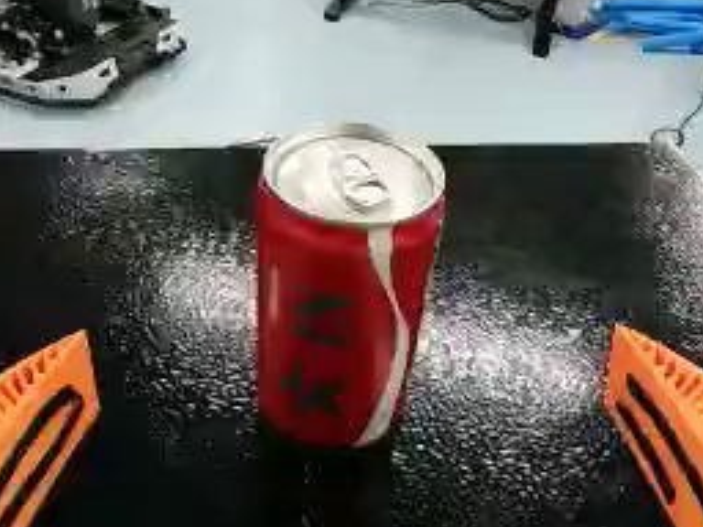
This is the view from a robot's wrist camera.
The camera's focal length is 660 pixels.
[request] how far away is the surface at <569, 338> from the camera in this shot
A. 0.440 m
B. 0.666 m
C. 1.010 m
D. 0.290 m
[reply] D
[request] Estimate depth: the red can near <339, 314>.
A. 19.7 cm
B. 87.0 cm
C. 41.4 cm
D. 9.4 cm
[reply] A
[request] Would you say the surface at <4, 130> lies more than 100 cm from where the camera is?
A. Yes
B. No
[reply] A
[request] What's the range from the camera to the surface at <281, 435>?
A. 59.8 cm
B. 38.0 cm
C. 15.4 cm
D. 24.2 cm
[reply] D
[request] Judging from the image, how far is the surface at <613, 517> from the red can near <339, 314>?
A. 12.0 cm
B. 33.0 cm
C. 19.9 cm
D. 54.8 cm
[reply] A
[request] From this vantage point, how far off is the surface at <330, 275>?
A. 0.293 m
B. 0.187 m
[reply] B
